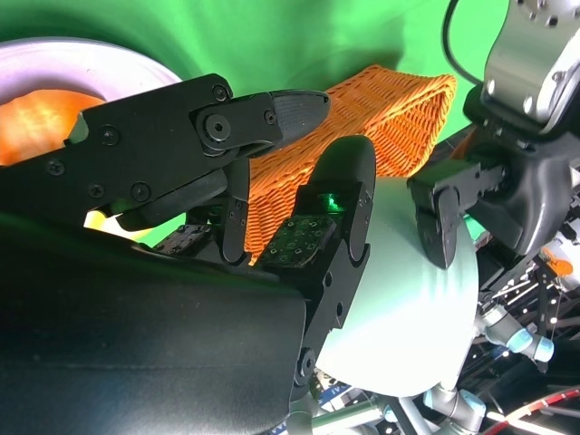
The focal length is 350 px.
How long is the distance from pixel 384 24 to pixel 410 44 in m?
0.070

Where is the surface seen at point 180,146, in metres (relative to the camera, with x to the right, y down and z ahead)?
(-0.025, -0.016, 0.078)

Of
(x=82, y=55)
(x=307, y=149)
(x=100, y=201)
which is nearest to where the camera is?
(x=100, y=201)

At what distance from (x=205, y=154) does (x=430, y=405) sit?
1768mm

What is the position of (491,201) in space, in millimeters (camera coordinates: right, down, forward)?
(150, -12, 267)

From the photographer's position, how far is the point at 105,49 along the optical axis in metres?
0.234

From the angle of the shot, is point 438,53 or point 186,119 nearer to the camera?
point 186,119

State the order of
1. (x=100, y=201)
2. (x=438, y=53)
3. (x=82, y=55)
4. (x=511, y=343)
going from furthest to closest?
(x=511, y=343) → (x=438, y=53) → (x=82, y=55) → (x=100, y=201)

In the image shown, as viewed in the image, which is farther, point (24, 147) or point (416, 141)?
point (416, 141)

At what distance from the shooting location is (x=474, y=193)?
0.790ft

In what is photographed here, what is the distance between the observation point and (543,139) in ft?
0.721

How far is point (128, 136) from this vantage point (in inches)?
2.78

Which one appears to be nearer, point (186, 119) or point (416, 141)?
point (186, 119)

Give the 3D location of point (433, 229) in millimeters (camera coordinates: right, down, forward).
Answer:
(93, 9, 235)

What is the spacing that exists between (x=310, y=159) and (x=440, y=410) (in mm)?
1579

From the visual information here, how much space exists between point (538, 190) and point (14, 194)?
0.282 meters

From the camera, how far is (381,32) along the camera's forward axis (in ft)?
1.255

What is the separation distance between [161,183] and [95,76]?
0.724 feet

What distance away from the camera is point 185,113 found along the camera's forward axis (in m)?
0.079

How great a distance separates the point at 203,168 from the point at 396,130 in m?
0.466

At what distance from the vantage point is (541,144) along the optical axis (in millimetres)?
221

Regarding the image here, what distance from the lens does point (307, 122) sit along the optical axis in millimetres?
105

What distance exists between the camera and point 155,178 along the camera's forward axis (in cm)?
7.5
